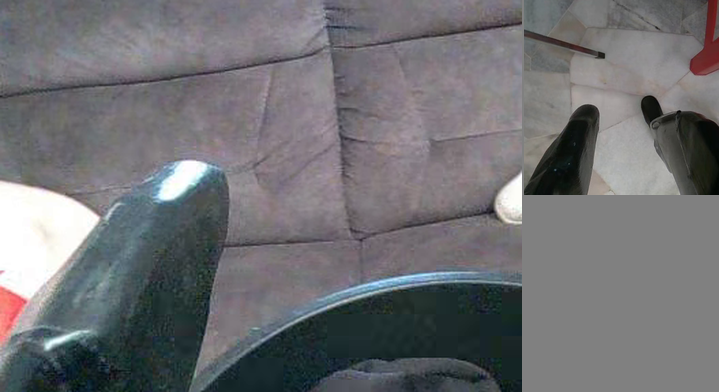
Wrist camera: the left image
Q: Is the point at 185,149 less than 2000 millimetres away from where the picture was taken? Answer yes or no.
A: yes
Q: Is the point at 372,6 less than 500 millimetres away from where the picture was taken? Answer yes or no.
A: no
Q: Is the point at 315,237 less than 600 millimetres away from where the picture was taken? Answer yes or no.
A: no
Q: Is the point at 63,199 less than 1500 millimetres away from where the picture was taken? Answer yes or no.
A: yes
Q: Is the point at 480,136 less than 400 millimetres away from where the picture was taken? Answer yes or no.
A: no
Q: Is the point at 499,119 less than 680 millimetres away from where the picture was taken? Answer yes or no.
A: no
